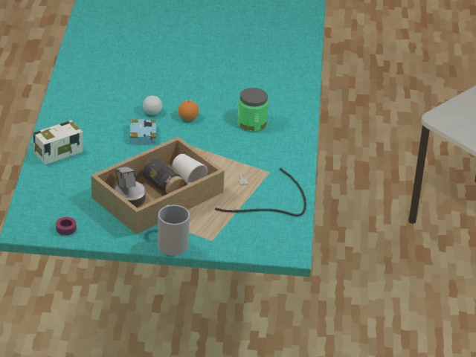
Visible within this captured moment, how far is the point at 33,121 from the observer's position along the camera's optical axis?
592.1cm

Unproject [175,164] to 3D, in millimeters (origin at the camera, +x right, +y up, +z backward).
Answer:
(-169, 37, -4110)

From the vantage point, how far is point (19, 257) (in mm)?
5258

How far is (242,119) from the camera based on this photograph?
4363 millimetres

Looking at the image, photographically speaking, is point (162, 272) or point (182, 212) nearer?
point (182, 212)

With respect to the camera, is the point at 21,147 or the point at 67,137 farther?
the point at 21,147

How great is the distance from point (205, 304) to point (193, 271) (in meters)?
0.175

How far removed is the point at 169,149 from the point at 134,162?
0.120 meters

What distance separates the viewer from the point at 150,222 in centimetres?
399.1

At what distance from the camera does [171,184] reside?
4.066m

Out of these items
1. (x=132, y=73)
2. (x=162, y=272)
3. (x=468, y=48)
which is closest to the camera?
(x=132, y=73)

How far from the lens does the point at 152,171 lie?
4107 mm

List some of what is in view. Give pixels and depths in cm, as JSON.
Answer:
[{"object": "cup", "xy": [189, 168], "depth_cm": 407.3}]

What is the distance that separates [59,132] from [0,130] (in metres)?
1.710

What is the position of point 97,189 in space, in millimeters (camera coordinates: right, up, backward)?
(-376, -29, -4048)

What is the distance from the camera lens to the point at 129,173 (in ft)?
13.199

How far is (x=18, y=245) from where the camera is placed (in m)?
3.921

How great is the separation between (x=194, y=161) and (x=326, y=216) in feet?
4.949
